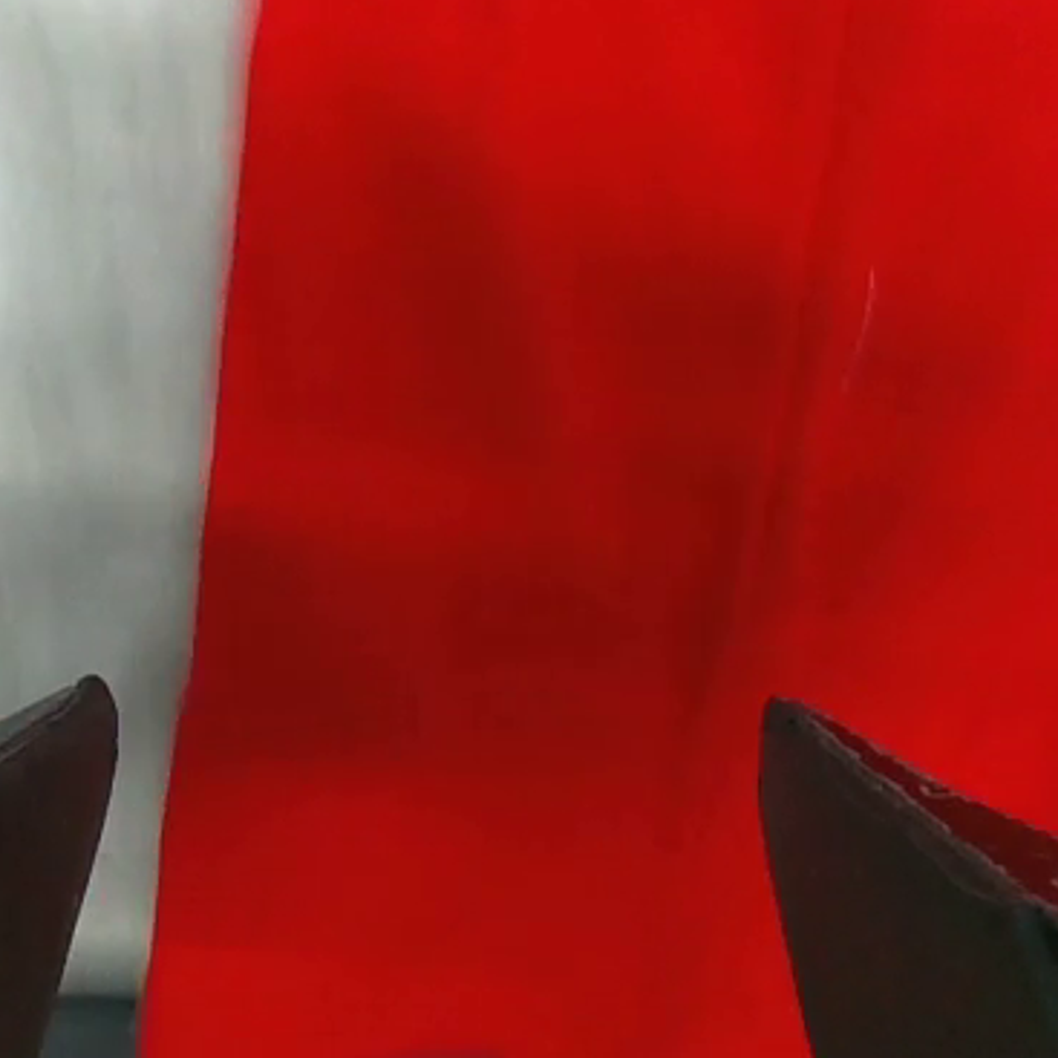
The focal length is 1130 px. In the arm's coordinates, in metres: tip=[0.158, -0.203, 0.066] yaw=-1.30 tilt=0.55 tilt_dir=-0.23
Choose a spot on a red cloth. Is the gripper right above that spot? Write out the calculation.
Red cloth: at (799, 289)
Spot straight below the gripper: (357, 567)
Offset right in the image ≈ 0.077 m
Offset up in the image ≈ 0.046 m
Image right, in the arm's axes = (cos(yaw), sin(yaw)) = (cos(-1.30), sin(-1.30)) = (0.267, -0.964)
Image up, in the arm's axes = (-sin(yaw), cos(yaw)) = (0.964, 0.267)
Move = offset right · image right + offset up · image up = 0.077 · (0.267, -0.964) + 0.046 · (0.964, 0.267) = (0.065, -0.062) m
Goal = tip + move = (0.158, -0.203) + (0.065, -0.062) = (0.223, -0.265) m
Distance to move = √(0.065² + (-0.062)²) = 0.090 m
Lined up (within 0.02 m)? 0.090 ≥ 0.02, so no
